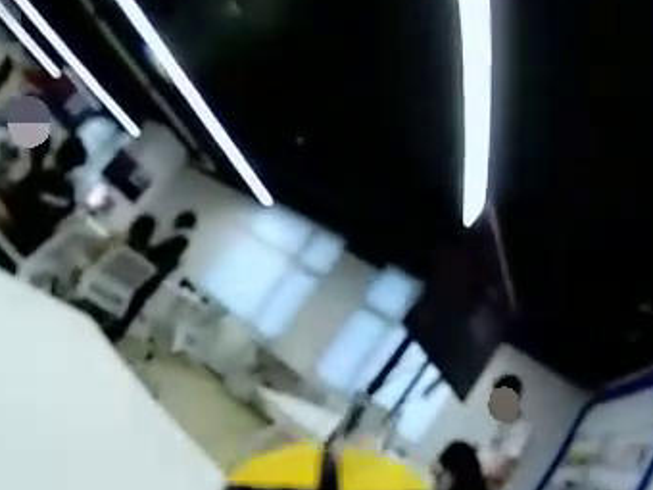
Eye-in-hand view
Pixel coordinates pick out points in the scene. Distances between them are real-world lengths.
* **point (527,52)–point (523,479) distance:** 3.73m.
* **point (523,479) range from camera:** 3.16m.
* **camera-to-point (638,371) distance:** 2.55m.
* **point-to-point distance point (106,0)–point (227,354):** 4.28m.
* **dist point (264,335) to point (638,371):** 3.89m.
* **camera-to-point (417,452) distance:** 3.51m.
